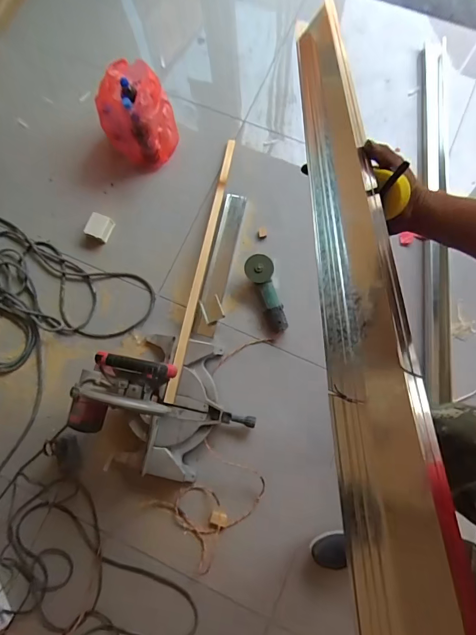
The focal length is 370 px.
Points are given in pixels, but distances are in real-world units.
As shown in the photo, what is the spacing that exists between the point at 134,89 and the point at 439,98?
1.573m

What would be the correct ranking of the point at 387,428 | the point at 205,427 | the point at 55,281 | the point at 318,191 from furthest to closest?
the point at 55,281, the point at 205,427, the point at 318,191, the point at 387,428

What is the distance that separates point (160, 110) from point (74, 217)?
1.614 ft

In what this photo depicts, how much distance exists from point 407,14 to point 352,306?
5.484 feet

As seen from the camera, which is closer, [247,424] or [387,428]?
[387,428]

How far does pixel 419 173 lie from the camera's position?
1.813 meters

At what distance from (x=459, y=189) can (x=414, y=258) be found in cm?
133.4

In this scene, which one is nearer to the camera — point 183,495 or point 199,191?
point 183,495

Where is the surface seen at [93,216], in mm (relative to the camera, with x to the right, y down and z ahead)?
(-531, -374, 1376)

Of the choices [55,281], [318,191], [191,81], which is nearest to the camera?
[318,191]

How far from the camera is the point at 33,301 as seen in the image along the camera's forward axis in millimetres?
1339

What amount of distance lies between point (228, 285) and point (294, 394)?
45.0 centimetres

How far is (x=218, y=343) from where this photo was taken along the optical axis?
1.313m

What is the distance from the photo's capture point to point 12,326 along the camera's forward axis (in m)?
1.321

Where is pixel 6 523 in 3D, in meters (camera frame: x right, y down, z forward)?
(-0.753, 0.669, 1.215)

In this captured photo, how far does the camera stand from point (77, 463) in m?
1.242

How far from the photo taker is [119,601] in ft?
3.824

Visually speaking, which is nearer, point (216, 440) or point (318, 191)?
point (318, 191)

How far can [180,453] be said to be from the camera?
47.46 inches

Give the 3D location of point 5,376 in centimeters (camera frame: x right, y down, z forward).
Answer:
(-81.2, 20.4, 130.3)

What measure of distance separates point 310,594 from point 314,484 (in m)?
0.333

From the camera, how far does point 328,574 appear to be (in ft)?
3.860

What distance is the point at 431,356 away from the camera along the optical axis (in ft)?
4.423
